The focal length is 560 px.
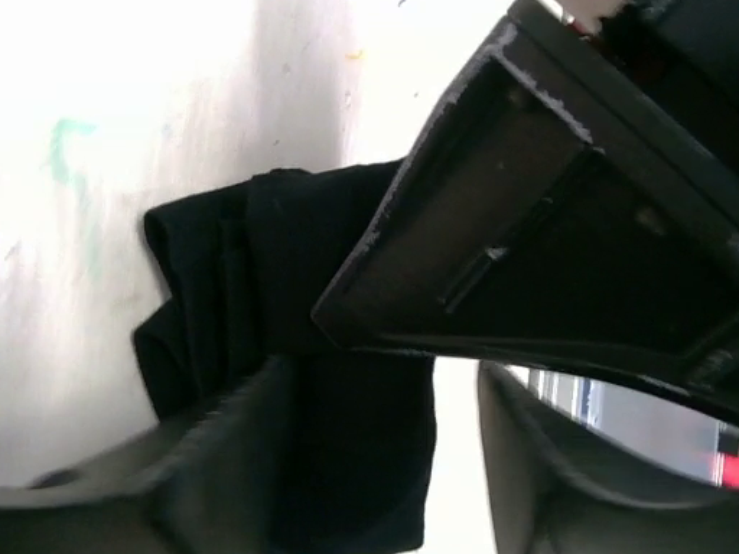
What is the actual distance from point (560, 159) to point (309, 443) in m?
0.095

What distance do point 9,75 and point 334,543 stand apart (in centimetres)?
12.8

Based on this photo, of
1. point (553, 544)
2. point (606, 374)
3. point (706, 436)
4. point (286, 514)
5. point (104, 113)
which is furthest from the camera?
point (706, 436)

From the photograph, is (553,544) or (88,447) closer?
(553,544)

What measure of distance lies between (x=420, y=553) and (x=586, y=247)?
0.574 ft

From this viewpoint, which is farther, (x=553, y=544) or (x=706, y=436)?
(x=706, y=436)

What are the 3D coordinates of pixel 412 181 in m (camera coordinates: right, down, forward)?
(0.009, -0.019, 0.111)

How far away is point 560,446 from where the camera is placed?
0.282 ft

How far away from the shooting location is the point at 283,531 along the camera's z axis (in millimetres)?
148

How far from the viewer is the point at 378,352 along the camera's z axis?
0.136m

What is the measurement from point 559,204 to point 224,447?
7.3 cm

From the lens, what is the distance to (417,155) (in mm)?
107

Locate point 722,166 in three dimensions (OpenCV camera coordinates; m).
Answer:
(0.052, -0.016, 0.078)

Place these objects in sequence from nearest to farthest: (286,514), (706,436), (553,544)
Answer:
(553,544)
(286,514)
(706,436)

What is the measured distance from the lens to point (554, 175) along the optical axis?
9.7cm

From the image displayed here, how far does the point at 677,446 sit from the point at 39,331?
568 millimetres

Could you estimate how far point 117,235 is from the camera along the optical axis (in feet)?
0.427

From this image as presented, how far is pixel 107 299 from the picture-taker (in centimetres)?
13.0

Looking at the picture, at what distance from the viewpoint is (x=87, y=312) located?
12.7 cm

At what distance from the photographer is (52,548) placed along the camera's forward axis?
0.053 meters

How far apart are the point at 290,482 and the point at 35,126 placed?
0.330 ft

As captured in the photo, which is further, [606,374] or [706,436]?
[706,436]

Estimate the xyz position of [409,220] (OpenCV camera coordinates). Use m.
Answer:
(0.008, -0.012, 0.116)
